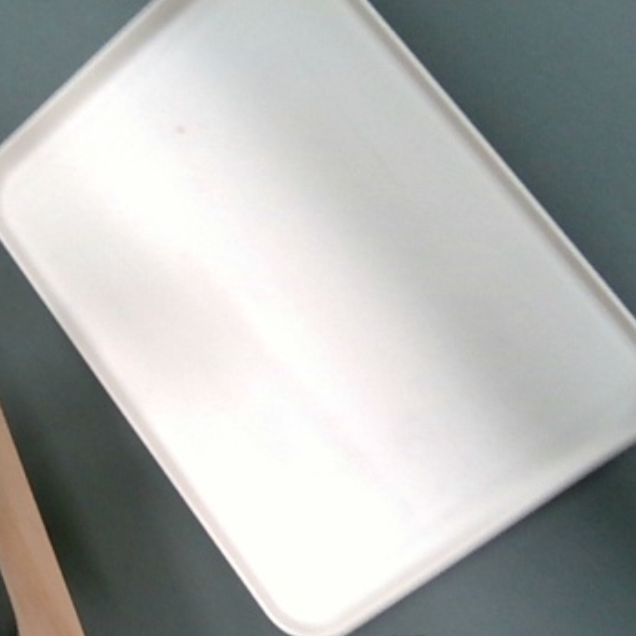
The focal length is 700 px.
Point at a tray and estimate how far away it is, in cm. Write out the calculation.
Location: (362, 349)
Endpoints: (130, 24), (498, 531)
Apparent span = √((498 − 130)² + (531 − 24)²) = 626 px
Real span ≈ 39.8 cm
Distance from the camera = focal length × real span ÷ apparent span = 700 × 39.8 ÷ 626 = 44.5 cm
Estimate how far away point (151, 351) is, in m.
0.462
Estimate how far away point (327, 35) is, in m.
0.435
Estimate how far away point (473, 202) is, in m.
0.418
